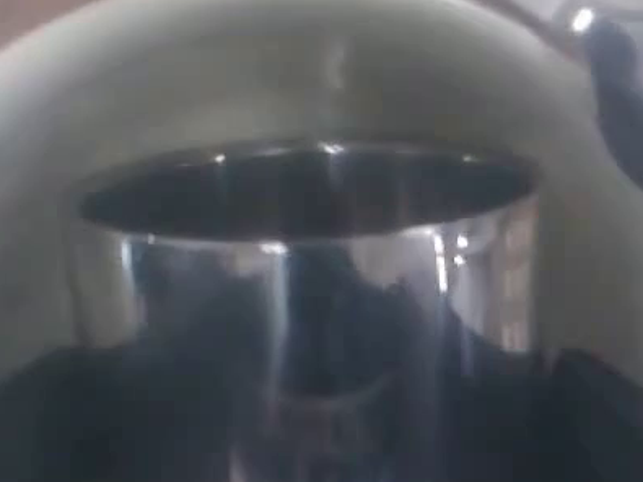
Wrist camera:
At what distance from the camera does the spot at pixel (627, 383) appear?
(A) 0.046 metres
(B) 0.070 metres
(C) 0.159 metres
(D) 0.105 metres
(D) 0.105 metres
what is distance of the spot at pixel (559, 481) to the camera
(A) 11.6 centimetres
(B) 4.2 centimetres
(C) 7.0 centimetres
(A) 11.6 centimetres
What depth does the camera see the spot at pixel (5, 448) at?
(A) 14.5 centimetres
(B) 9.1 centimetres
(B) 9.1 centimetres
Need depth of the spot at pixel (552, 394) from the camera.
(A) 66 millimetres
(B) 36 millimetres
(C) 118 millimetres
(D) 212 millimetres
(C) 118 millimetres
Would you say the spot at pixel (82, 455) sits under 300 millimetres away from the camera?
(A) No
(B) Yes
(B) Yes
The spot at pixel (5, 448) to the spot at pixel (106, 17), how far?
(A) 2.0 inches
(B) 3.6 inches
(A) 2.0 inches
